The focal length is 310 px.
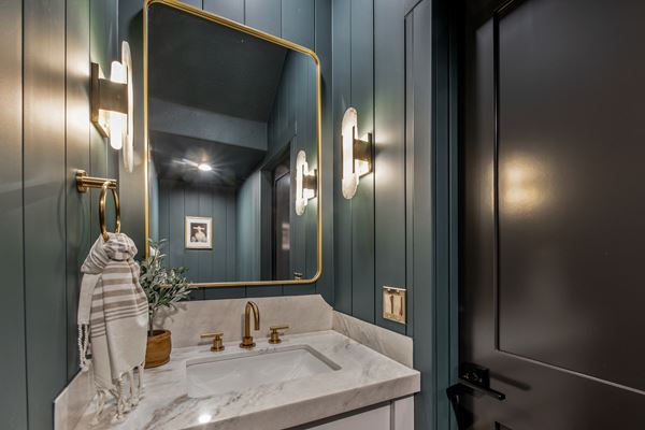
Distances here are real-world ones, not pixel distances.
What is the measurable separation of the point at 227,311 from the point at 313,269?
1.44 ft

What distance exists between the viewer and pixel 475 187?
993mm

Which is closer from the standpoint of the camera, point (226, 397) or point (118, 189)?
point (226, 397)

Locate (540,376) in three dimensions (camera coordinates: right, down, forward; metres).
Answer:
(0.55, 0.41, 0.80)

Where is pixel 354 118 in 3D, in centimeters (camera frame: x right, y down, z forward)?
(14, -43, 141)

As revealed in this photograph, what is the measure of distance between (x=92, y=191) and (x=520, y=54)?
47.9 inches

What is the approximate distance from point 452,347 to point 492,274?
0.91ft

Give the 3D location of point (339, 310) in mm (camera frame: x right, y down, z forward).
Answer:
(79, 451, 1492)

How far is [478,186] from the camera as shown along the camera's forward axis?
0.98 m

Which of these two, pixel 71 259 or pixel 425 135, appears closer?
pixel 71 259

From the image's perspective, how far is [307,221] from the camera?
1541 millimetres

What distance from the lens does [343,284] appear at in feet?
4.83

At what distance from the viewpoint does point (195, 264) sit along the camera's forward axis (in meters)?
1.28

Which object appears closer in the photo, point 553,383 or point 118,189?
point 553,383

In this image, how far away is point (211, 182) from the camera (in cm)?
133

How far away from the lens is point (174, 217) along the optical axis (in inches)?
49.4

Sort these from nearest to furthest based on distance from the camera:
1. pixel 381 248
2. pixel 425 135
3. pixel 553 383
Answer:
pixel 553 383
pixel 425 135
pixel 381 248

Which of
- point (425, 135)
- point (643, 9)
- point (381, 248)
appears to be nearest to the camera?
point (643, 9)

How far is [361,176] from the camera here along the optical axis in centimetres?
136

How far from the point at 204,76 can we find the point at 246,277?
34.3 inches

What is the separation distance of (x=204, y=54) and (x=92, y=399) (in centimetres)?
127

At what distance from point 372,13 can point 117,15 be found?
3.26 feet

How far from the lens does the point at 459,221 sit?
1.03m
